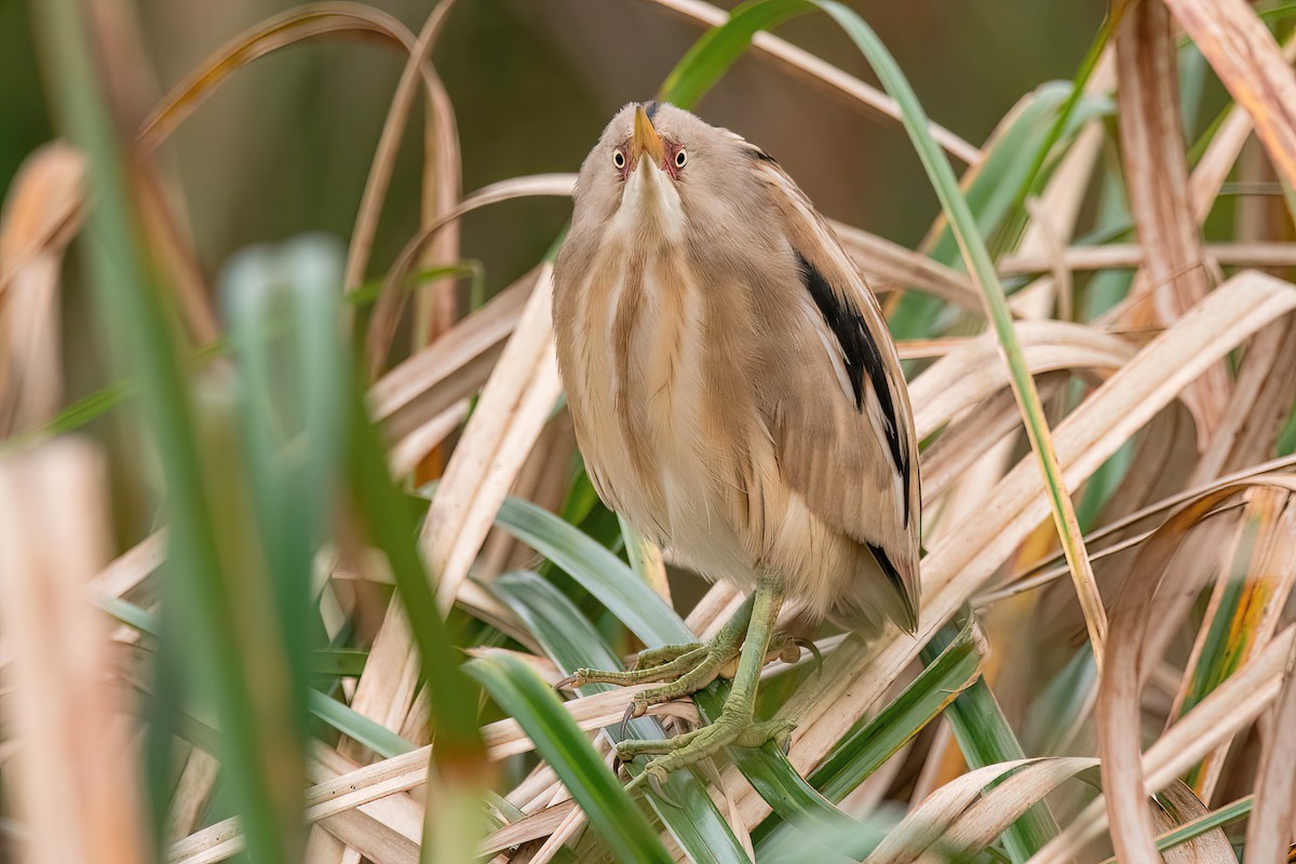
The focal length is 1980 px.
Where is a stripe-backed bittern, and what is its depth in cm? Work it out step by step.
Position in the image: (734, 403)
Edge pixels: (657, 103), (786, 740)
Size in the image = √((786 − 657)² + (740 − 103)²) = 650 px
True size ≈ 21.0 cm
Distance from the camera = focal length × true size ÷ size in the image = 1980 × 21.0 ÷ 650 = 64.0 cm
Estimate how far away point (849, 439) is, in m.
0.645
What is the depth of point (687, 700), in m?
0.646
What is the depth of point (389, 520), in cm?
38.1
